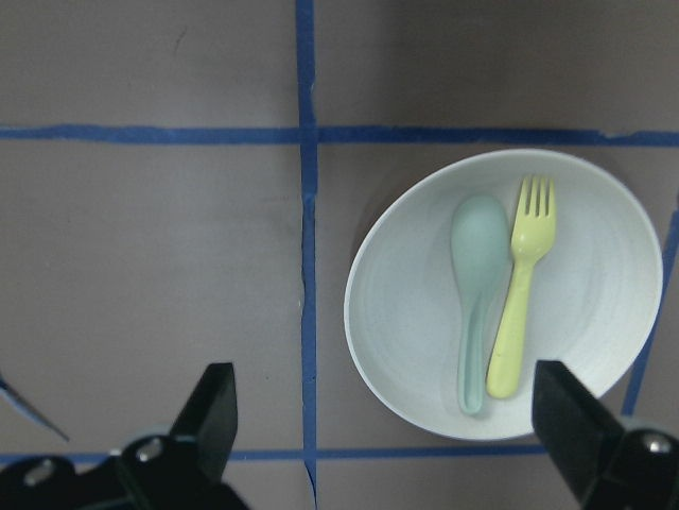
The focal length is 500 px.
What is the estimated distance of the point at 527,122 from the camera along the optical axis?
295 mm

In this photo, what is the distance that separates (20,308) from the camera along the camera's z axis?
318mm

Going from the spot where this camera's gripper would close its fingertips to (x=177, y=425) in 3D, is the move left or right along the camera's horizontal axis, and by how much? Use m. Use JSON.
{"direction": "left", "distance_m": 0.049}

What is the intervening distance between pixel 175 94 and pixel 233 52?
0.04 metres

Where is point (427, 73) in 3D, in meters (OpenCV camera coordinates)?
(0.045, -0.102, 0.282)

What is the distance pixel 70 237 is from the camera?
0.997ft

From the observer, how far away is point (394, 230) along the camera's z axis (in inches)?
12.05

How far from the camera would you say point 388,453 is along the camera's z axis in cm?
37.8

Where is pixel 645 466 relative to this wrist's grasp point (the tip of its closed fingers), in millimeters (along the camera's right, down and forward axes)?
(44, 1, -67)

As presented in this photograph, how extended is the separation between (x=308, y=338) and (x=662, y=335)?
254 mm

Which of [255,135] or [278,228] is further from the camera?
[278,228]

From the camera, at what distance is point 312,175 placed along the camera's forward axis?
0.30 metres

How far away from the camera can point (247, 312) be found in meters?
0.33

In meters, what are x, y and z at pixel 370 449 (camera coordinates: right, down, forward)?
(0.017, 0.149, 0.376)

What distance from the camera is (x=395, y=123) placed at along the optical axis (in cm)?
29.0

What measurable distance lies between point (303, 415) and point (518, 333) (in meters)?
0.16

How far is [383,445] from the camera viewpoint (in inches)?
14.75

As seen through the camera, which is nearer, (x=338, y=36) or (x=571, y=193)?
(x=338, y=36)

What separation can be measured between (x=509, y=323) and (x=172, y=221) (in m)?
0.22

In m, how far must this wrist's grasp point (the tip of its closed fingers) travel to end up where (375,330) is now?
0.17

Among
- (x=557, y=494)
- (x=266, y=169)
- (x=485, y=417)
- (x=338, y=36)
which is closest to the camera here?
(x=338, y=36)

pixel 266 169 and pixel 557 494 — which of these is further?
pixel 557 494

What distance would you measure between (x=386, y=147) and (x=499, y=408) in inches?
7.79

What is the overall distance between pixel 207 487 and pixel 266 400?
0.926ft

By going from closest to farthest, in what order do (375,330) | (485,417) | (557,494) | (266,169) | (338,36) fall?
1. (338,36)
2. (266,169)
3. (375,330)
4. (485,417)
5. (557,494)

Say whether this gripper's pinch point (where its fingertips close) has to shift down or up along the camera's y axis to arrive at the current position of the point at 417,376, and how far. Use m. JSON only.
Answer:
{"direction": "down", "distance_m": 0.046}

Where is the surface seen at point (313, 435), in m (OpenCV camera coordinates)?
(-0.026, 0.134, 0.367)
